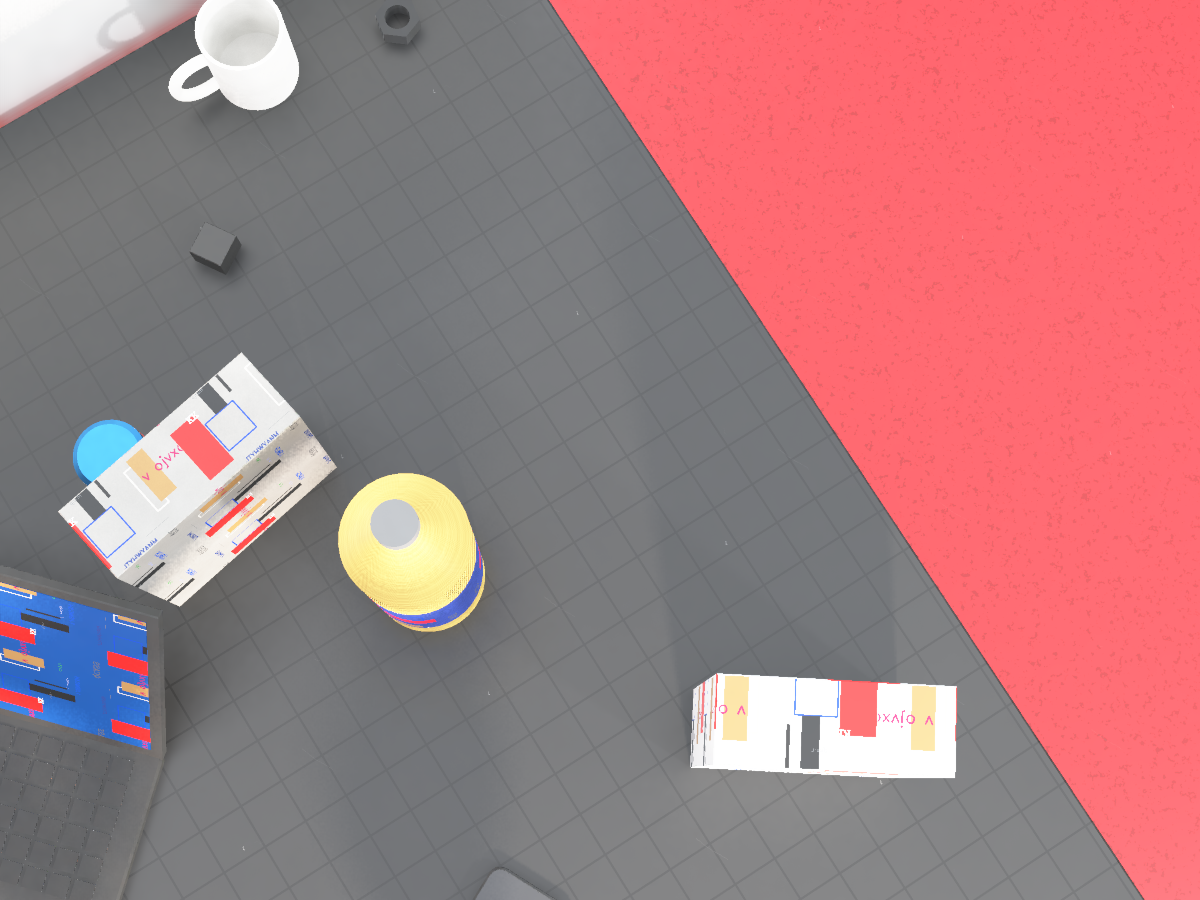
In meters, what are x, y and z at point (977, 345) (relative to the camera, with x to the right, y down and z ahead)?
(0.489, -0.135, 2.456)

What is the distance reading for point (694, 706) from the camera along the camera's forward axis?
145.4 cm

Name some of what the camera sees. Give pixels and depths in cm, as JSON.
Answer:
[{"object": "mug", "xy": [239, 46], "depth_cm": 155.3}, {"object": "bottle", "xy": [412, 551], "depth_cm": 120.5}]

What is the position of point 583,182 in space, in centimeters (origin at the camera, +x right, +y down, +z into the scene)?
(-1.3, -21.8, 154.3)

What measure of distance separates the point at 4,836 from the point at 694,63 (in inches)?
57.68

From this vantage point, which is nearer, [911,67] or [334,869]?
[334,869]

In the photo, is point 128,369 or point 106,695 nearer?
point 106,695

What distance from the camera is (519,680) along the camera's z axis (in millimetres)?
1474

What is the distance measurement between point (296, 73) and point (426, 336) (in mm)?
243

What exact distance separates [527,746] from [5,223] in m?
0.593

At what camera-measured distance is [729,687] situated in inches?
49.23

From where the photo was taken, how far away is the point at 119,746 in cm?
144.6

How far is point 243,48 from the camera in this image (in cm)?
155.3

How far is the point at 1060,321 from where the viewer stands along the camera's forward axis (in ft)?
8.084

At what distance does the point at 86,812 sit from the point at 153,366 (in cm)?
35.0

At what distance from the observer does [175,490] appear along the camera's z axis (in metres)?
1.279

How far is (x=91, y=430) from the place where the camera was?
1365 mm
